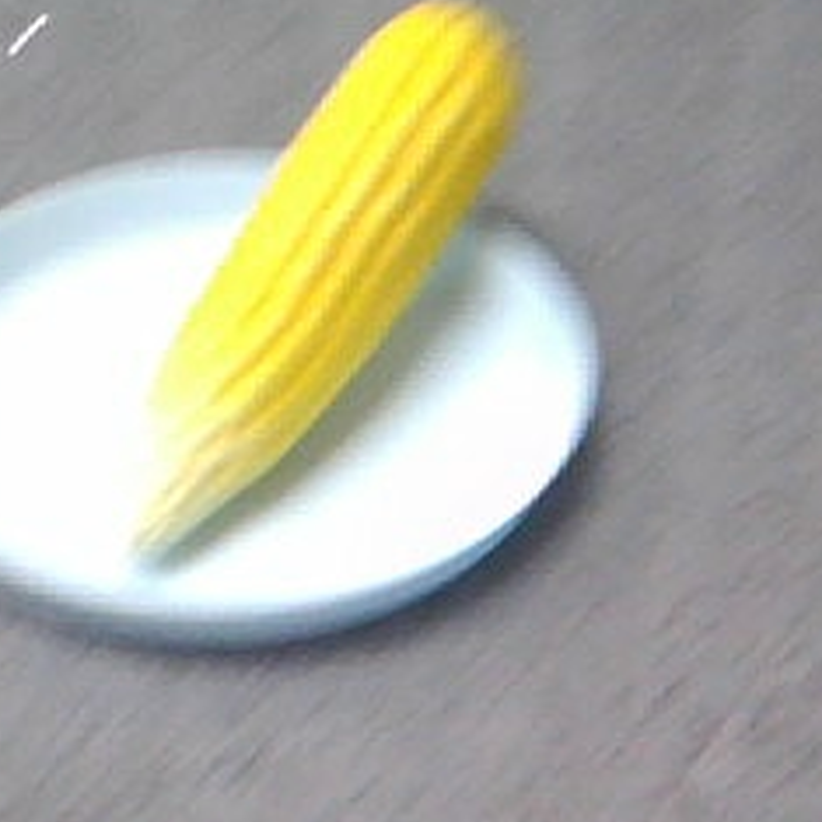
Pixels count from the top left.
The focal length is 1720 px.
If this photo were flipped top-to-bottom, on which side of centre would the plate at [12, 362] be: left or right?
Left.
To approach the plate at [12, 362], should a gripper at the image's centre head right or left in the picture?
Left.
